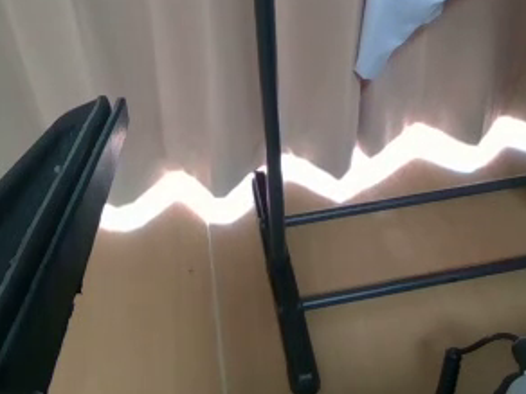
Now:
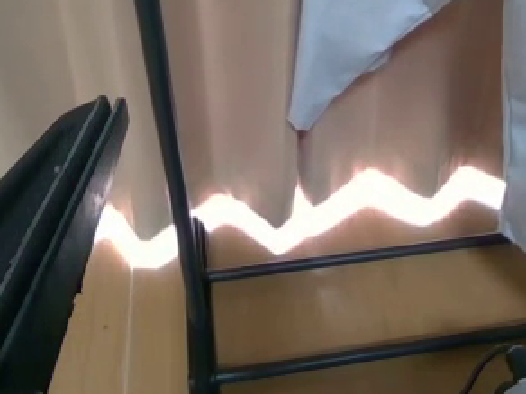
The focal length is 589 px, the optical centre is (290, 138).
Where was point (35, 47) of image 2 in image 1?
[128, 10]
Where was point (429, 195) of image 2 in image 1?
[474, 142]
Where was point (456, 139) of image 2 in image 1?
[498, 88]
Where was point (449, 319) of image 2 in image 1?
[504, 248]
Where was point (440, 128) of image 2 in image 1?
[484, 78]
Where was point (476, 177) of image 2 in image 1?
[515, 125]
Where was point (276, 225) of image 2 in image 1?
[337, 176]
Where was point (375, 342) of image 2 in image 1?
[440, 271]
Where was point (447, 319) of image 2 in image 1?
[503, 248]
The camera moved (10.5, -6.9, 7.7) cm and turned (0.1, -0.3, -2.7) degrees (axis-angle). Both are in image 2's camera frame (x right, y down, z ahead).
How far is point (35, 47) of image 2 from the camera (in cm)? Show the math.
Match in image 1: (128, 10)
Lens distortion: small
Corrected for the turn = (128, 10) rotated by (-0.1, 0.3, 2.7) degrees = (138, 4)
Shift in x = 138 − 35 = 103 px
Pixels from centre = 138 − 290 = -152 px
Depth = (focal length × move right − pixels from centre × move ahead) / shift = (589 × 10.5 − (-152) × 7.7) / 103 = (6184.5 − (-1170.4)) / 103 = 7354.9 / 103 = 71.4 cm
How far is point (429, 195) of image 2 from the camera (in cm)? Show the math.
Match in image 1: (474, 142)
Lens distortion: small
Corrected for the turn = (474, 142) rotated by (-0.1, 0.3, 2.7) degrees = (477, 152)
Shift in x = 477 − 429 = 48 px
Pixels from centre = 477 − 290 = 187 px
Depth = (focal length × move right − pixels from centre × move ahead) / shift = (589 × 10.5 − 187 × 7.7) / 48 = (6184.5 − 1439.9) / 48 = 4744.6 / 48 = 98.8 cm
